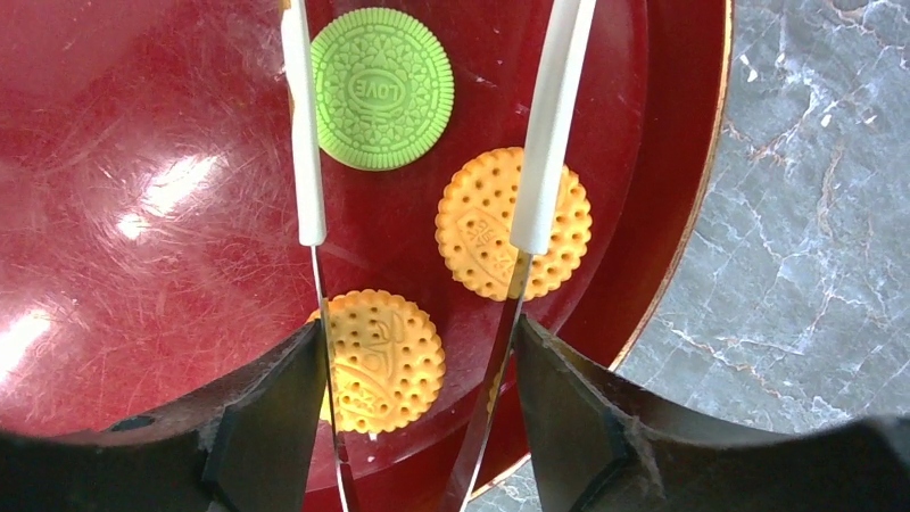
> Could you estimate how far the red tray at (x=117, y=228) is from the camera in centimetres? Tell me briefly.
The red tray at (x=117, y=228) has a depth from the camera of 15.3 cm.
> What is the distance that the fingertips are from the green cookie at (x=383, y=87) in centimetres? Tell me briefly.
From the fingertips, the distance to the green cookie at (x=383, y=87) comes to 7.1 cm.
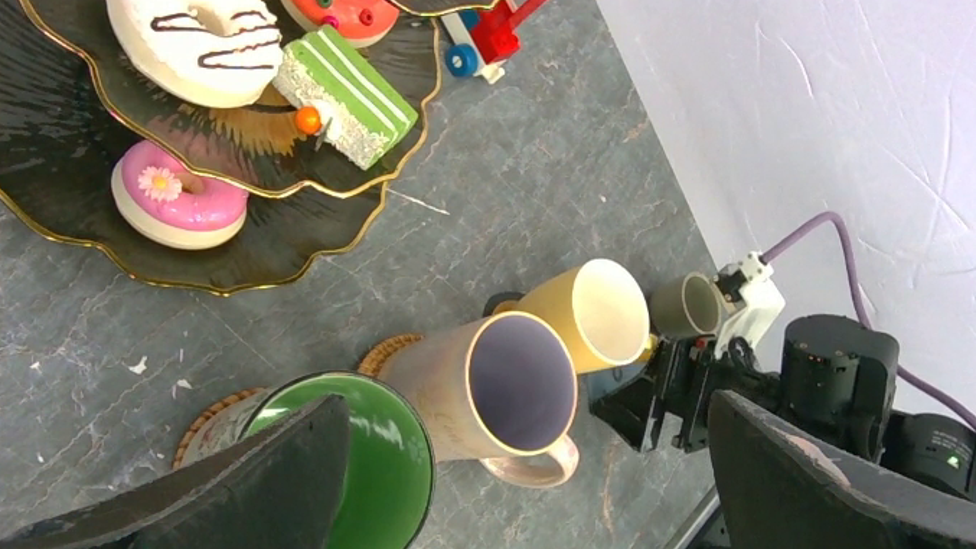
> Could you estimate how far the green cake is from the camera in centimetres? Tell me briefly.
The green cake has a depth from the camera of 30.5 cm.
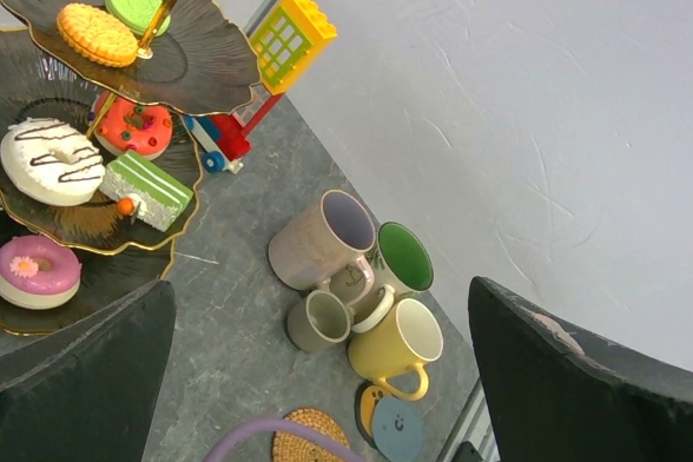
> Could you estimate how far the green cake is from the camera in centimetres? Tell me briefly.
The green cake has a depth from the camera of 40.2 cm.
